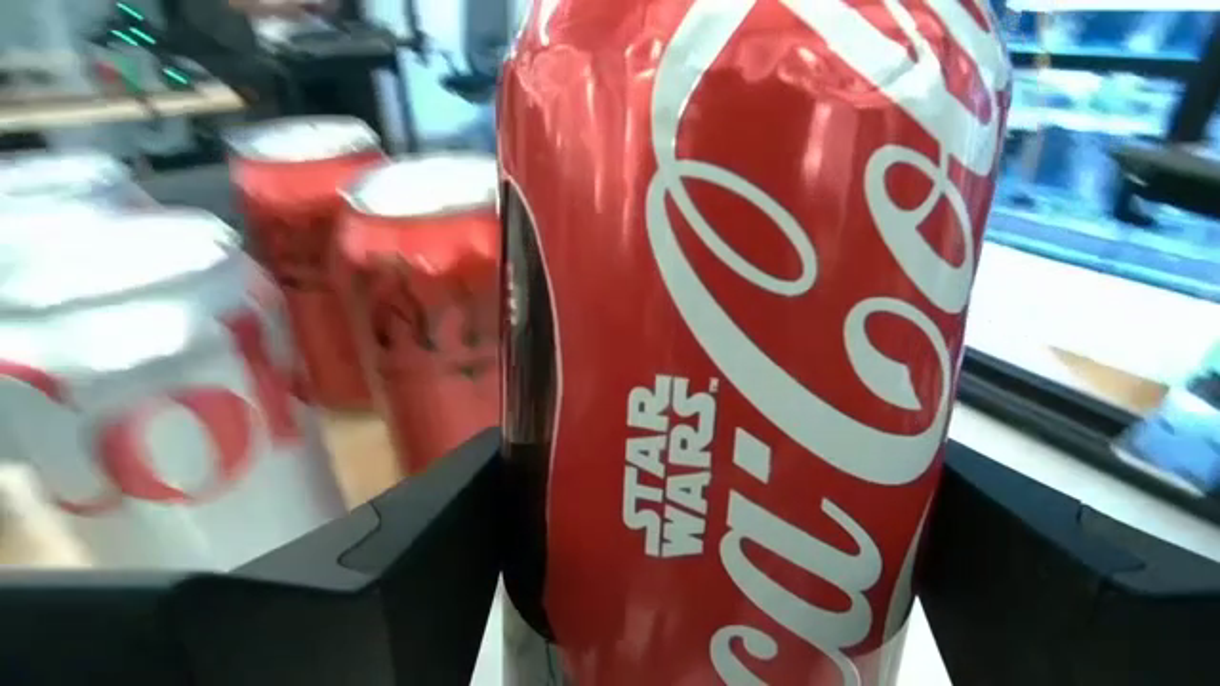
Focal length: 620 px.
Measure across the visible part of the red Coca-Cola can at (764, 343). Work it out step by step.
Real span ≈ 5.4 cm
Endpoints: (504, 343), (961, 343)
Span in the image = 961 - 504 = 457 px
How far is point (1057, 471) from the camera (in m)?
0.47
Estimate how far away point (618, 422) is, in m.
0.07
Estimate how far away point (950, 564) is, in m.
0.08
